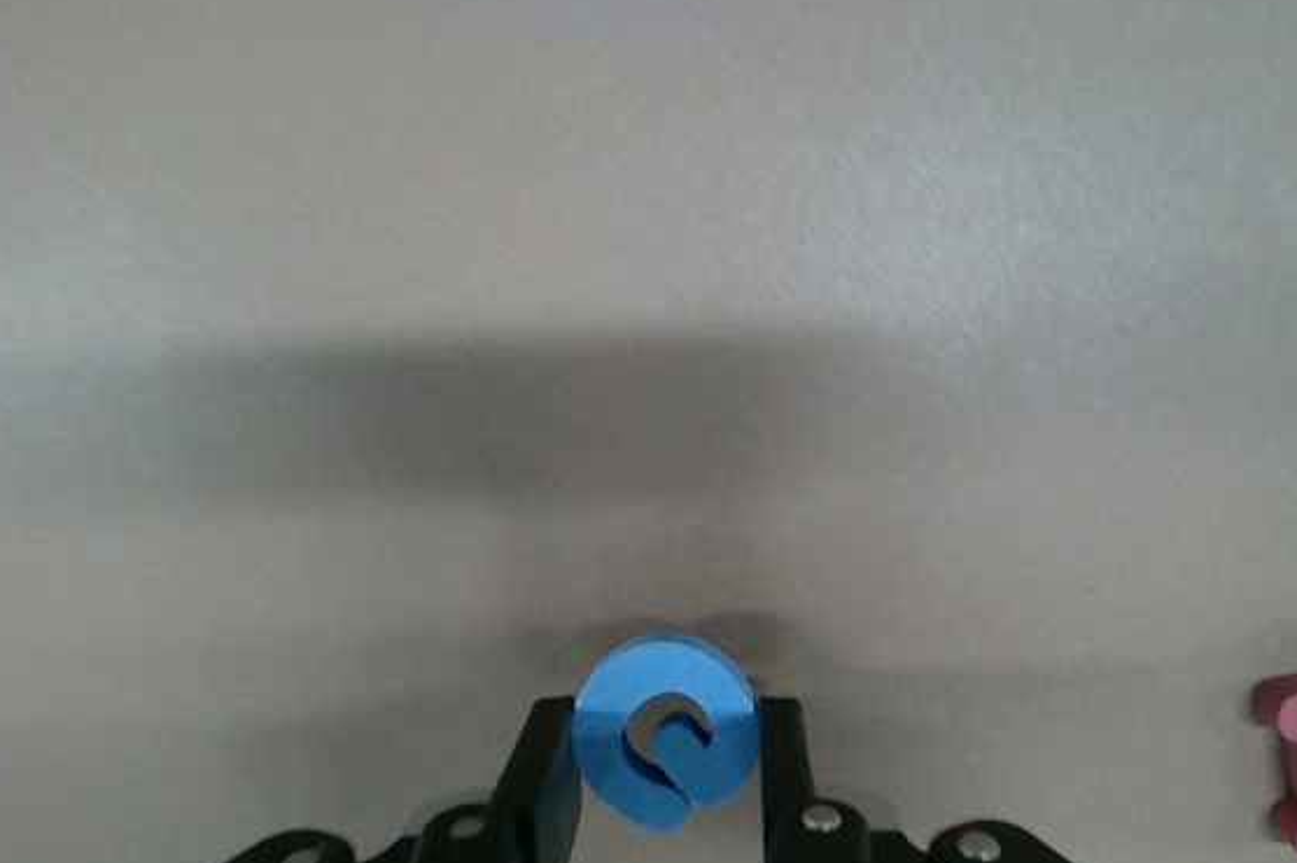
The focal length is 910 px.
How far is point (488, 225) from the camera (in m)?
0.16
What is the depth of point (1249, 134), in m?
0.15
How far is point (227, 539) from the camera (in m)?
0.16
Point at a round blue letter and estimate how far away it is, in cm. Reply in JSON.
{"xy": [617, 752], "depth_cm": 14.9}
